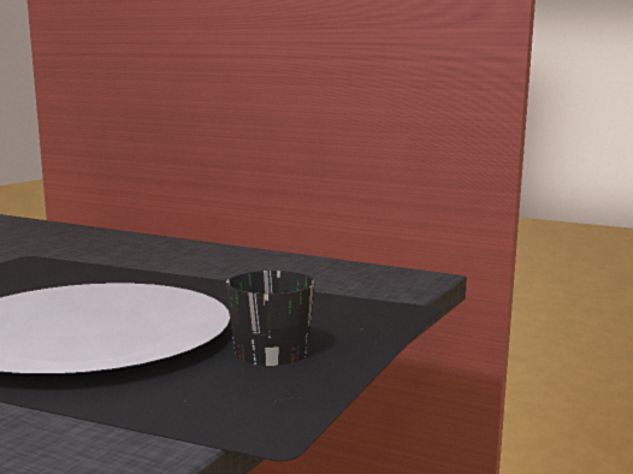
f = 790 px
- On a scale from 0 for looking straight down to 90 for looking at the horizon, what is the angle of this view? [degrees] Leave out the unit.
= 78
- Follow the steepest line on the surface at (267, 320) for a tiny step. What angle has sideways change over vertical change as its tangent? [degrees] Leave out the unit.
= 5
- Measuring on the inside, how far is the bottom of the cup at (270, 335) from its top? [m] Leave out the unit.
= 0.053
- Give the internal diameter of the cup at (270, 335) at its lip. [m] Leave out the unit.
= 0.066
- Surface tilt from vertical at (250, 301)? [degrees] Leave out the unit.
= 5
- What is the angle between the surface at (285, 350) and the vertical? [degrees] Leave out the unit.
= 5
